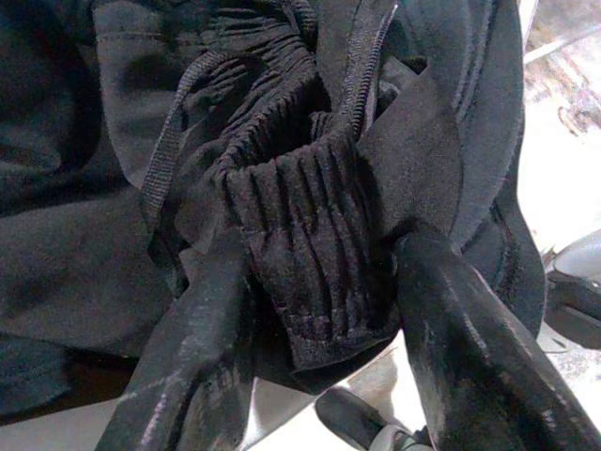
> does the camera sit more than 4 centimeters from the cloth near (x=310, y=253)
[a] No
[b] Yes
[b] Yes
> What is the true 3D distance from the cloth near (x=310, y=253) to the spot at (x=26, y=238)?
[a] 8.9 centimeters
[b] 5.5 centimeters
[a] 8.9 centimeters
> How far does the spot at (x=587, y=367) sit from the spot at (x=326, y=283)?
[a] 79.9 centimeters
[b] 128.2 centimeters
[a] 79.9 centimeters
